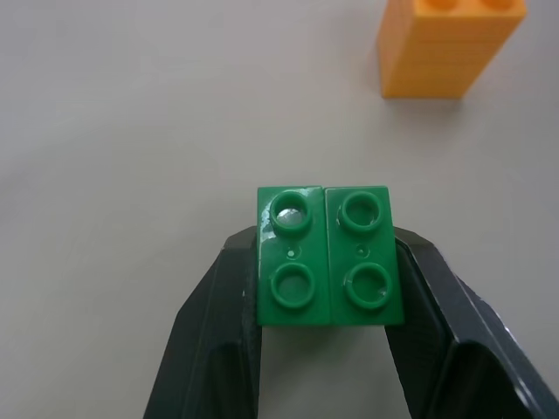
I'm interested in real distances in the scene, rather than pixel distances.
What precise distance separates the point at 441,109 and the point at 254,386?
0.115m

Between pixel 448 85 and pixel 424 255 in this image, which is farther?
pixel 448 85

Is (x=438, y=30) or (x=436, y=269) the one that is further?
(x=438, y=30)

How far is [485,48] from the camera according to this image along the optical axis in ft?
0.349

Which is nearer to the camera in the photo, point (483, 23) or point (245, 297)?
point (245, 297)

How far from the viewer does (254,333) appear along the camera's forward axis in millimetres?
73

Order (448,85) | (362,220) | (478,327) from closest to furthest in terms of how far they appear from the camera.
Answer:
(478,327)
(362,220)
(448,85)

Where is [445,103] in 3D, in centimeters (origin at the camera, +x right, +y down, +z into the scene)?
(6.2, -4.1, 12.9)

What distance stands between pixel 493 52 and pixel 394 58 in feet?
0.099

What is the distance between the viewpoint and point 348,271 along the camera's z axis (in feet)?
0.255

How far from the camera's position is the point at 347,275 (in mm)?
76

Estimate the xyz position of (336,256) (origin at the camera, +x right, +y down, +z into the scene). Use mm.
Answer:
(13, 10, 79)

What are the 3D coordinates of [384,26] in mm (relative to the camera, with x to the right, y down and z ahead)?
(39, -70, 129)

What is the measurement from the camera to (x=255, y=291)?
0.253 ft

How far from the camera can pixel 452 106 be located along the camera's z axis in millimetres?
128

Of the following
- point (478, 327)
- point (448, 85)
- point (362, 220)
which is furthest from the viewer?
point (448, 85)

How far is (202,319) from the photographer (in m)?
0.064

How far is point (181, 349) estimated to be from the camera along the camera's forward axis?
0.061 m

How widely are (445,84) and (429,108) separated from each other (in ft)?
0.033

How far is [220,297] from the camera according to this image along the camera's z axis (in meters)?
0.067
